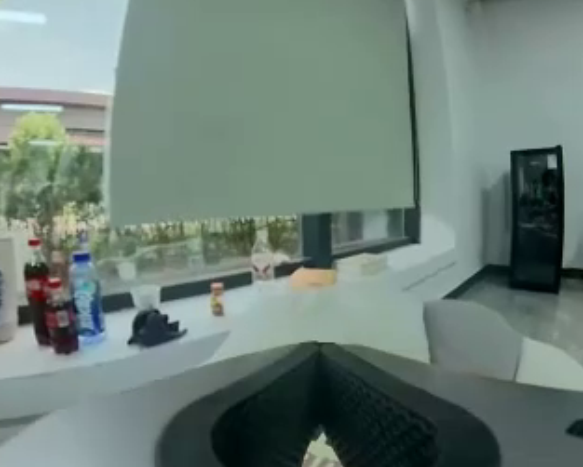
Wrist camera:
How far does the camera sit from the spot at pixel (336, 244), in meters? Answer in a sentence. It's 1.51 meters away.
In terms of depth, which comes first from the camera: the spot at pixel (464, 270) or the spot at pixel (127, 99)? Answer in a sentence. That would be the spot at pixel (127, 99).
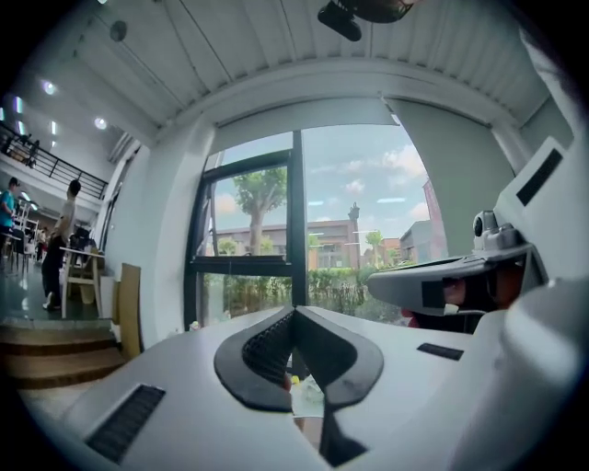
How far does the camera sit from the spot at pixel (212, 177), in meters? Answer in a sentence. It's 1.12 meters away.
